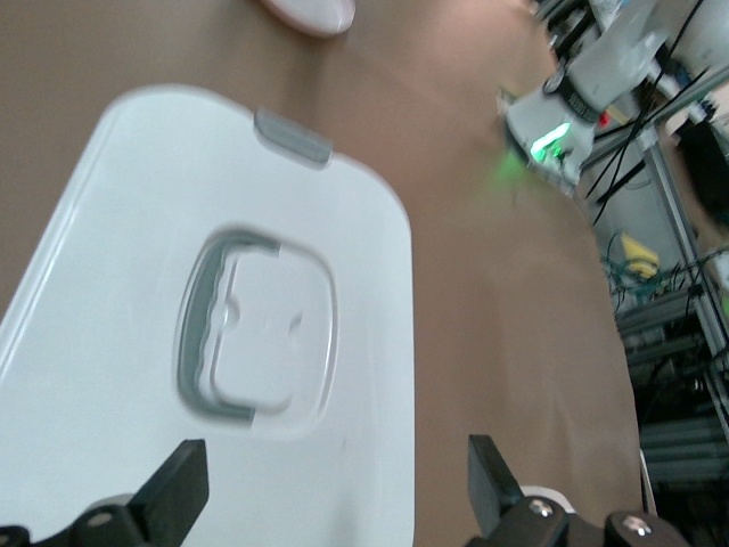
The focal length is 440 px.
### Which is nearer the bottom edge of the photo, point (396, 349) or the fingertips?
The fingertips

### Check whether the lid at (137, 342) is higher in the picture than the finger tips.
Yes

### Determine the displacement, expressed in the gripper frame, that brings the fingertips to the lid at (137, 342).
Left by 0.111 meters, up by 0.023 meters, forward by 0.068 meters

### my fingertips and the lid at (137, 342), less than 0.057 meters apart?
No

